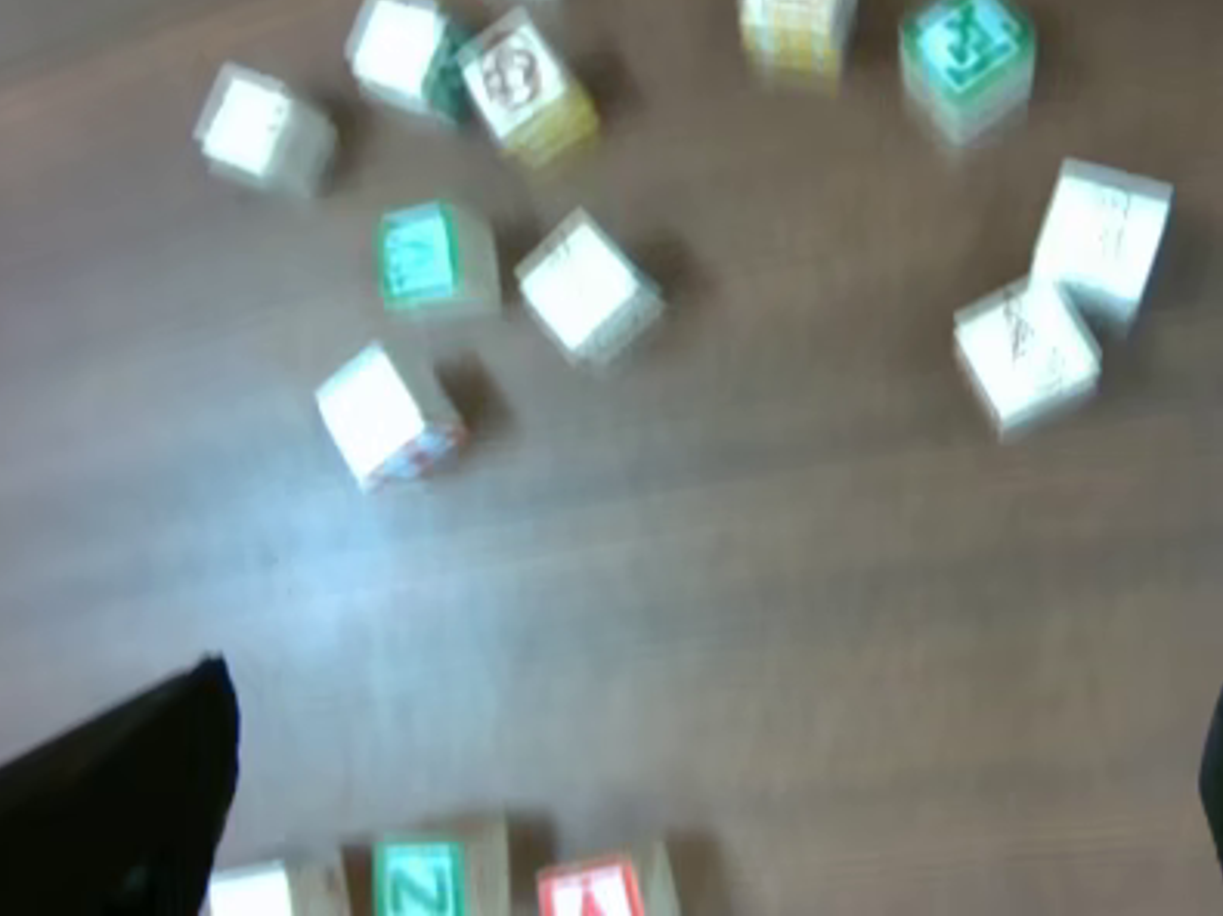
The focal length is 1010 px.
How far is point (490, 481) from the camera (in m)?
0.344
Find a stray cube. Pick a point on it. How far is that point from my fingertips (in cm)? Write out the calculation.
Where the fingertips would meet: at (718, 725), depth ≈ 9.5 cm
Stray cube: at (267, 137), depth ≈ 35.6 cm
Forward = object depth - fingertip depth = 35.6 - 9.5 = 26.1 cm
Right of the fingertips ≈ -16.1 cm
Down from the fingertips ≈ -11.3 cm
Straight-line distance = √(forward² + right² + down²) = √(26.1² + (-16.1)² + (-11.3)²) = 32.7 cm
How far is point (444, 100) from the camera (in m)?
0.358
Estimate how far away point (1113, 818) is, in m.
0.280
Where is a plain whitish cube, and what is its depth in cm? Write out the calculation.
Position in the image: (1113, 205)
Edge pixels: (1046, 224), (1152, 258)
Size in the image = √((1152 - 1046)² + (258 - 224)²) = 111 px
Actual size ≈ 3.0 cm
Distance from the camera = focal length × actual size / size in the image = 1010 × 3.0 / 111 = 27.3 cm
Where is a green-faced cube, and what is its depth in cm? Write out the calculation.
Position in the image: (967, 35)
Edge pixels: (931, 4), (1006, 117)
Size in the image = √((1006 - 931)² + (117 - 4)²) = 136 px
Actual size ≈ 4.2 cm
Distance from the camera = focal length × actual size / size in the image = 1010 × 4.2 / 136 = 31.2 cm
